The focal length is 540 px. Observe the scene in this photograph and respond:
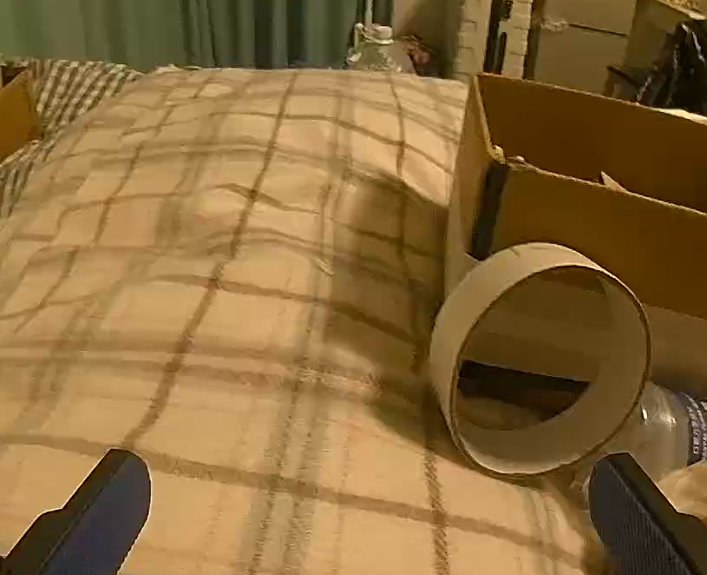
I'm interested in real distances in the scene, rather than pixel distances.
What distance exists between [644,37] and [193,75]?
6.874 feet

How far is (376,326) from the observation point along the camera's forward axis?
0.230 metres

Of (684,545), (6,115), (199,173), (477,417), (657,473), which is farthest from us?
(6,115)

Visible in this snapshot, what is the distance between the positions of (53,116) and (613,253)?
2.015 feet

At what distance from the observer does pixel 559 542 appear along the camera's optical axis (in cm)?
16.6

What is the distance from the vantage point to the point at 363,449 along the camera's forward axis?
0.163 m

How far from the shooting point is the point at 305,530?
0.130 meters

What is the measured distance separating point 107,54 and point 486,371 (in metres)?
1.586

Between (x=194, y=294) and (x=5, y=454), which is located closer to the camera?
(x=5, y=454)

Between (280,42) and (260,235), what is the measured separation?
2228 millimetres

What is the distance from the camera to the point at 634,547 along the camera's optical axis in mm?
79

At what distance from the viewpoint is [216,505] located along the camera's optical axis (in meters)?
0.129

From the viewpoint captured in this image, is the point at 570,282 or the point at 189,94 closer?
the point at 570,282

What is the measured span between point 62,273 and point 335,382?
0.542 ft

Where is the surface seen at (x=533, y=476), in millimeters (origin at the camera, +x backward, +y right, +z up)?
(-189, 69, -73)

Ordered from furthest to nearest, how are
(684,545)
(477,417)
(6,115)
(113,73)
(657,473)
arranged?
(113,73) > (6,115) > (477,417) > (657,473) > (684,545)

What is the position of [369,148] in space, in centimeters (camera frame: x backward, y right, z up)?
(-37.2, 1.1, 9.8)

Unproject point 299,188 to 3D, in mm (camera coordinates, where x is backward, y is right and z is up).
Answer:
(-320, -33, 60)

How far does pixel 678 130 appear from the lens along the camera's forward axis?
0.314 metres

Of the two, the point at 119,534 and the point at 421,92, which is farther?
the point at 421,92

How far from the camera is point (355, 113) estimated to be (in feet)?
1.297

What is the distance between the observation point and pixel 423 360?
22.9cm

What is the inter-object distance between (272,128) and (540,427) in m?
0.267
